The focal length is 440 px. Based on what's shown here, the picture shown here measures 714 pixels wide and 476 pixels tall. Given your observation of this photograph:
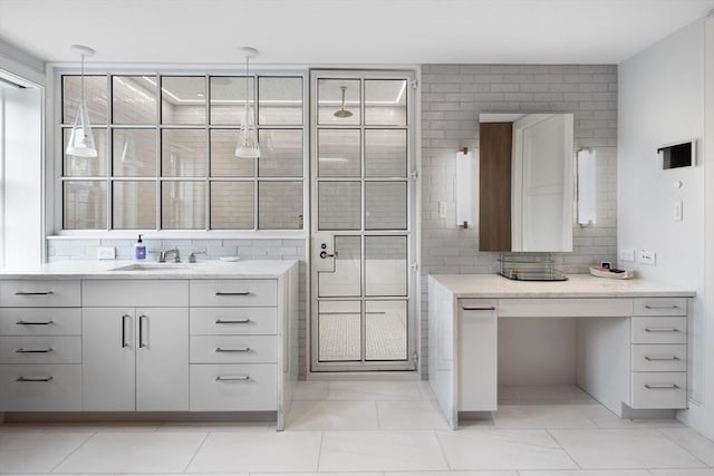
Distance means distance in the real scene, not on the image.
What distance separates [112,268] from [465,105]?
292 cm

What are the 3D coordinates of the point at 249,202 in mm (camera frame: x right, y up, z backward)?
(-884, 293, -3629)

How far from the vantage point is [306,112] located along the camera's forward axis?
359 centimetres

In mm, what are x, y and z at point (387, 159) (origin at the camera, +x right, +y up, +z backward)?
(254, 647, -3662)

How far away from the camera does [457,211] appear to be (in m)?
3.51

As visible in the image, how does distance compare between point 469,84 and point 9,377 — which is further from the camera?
point 469,84

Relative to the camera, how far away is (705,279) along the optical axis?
8.77 feet

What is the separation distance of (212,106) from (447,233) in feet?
7.14

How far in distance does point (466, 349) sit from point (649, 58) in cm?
243

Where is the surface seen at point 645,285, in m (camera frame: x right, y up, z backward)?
(1.93, -0.32, -2.96)

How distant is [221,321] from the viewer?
109 inches

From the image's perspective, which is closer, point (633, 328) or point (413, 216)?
point (633, 328)

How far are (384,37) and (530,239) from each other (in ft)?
6.12

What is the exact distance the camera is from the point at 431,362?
3.40 m

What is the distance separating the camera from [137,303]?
2773 mm

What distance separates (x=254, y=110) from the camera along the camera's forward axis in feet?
11.9

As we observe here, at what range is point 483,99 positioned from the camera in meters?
3.54

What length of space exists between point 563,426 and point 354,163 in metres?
2.41

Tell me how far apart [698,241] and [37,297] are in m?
4.11

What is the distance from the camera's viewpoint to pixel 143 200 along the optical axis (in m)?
3.60

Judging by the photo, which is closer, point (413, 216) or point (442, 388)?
point (442, 388)
